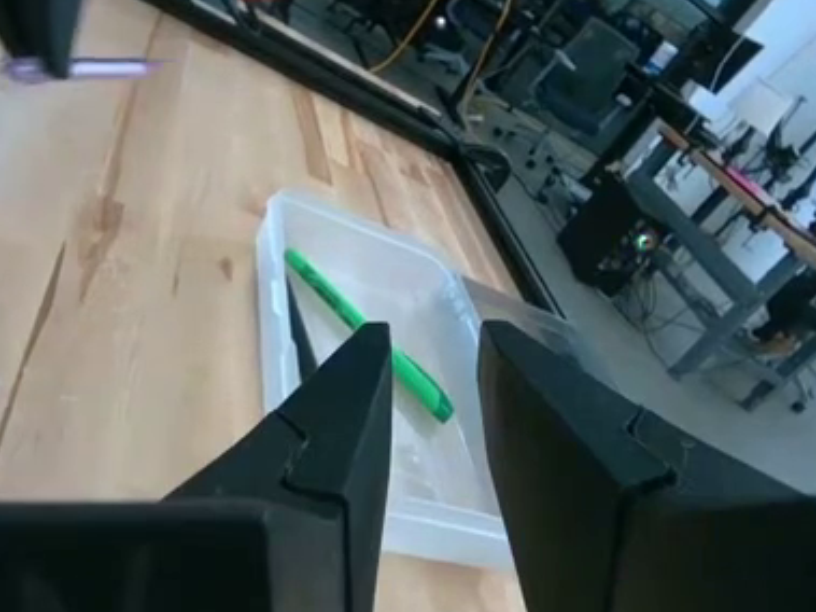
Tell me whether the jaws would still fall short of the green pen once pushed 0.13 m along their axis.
Yes
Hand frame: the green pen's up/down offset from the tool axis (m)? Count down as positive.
0.143
